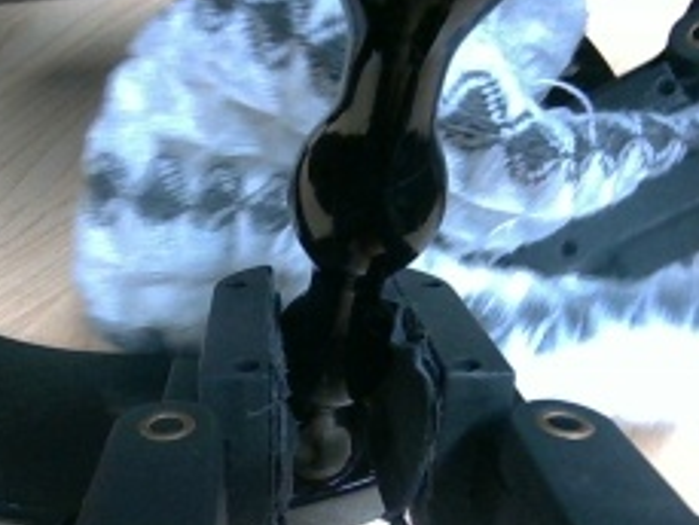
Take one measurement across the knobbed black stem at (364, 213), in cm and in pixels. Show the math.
Real size ≈ 1.8 cm
Edges: (293, 192), (433, 233)
Size in the image = √((433 - 293)² + (233 - 192)²) = 146 px
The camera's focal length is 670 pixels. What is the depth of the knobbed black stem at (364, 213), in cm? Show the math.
Depth = focal length · real size / size in the image = 670 · 1.8 / 146 = 8.3 cm
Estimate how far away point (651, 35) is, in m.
0.237
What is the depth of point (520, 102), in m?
0.109
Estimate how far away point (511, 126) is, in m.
0.108
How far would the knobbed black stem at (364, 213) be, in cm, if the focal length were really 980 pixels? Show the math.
Depth = focal length · real size / size in the image = 980 · 1.8 / 146 = 12.1 cm
